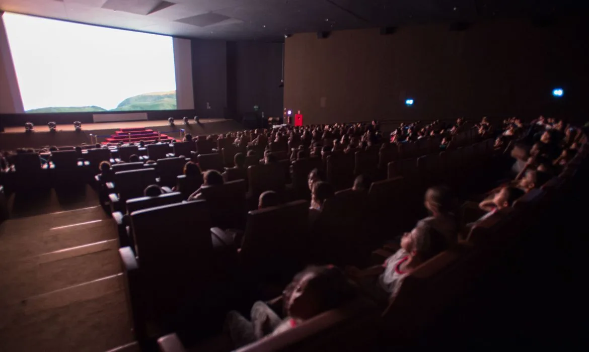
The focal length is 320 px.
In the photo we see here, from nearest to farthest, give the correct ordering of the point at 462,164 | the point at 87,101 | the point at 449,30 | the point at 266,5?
the point at 462,164
the point at 266,5
the point at 449,30
the point at 87,101

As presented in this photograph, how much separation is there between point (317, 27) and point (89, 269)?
11793mm

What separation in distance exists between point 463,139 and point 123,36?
1362 centimetres

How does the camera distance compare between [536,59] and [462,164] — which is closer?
[462,164]

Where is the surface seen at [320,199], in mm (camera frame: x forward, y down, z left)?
(2371, 175, -194)

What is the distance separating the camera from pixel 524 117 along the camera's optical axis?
9.55 m

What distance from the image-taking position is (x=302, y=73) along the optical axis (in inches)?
572

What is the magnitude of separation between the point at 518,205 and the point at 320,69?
42.6 feet

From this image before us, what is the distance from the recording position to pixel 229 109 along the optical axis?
55.2 feet

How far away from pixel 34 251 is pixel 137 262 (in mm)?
1992

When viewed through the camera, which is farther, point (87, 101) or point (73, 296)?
point (87, 101)

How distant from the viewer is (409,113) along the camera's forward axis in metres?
11.7

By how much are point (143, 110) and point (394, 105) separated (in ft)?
36.1

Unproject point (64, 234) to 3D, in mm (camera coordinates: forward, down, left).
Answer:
(3352, 621, 2440)

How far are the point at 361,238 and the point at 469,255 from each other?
1201 millimetres

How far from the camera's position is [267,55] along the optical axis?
1733cm

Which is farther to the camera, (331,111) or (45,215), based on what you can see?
(331,111)

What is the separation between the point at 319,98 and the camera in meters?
14.1

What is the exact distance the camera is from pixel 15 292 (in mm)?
2324

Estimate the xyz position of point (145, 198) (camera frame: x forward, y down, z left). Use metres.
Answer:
(2.28, 0.16, 1.08)

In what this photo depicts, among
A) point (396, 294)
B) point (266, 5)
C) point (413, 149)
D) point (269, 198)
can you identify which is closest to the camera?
point (396, 294)

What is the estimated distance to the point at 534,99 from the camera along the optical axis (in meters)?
9.30

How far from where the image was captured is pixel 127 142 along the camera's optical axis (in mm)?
11656
